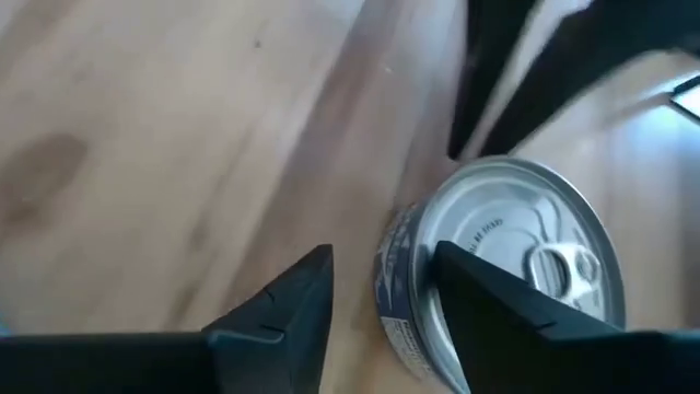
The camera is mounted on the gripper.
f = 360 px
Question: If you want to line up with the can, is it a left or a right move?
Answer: right

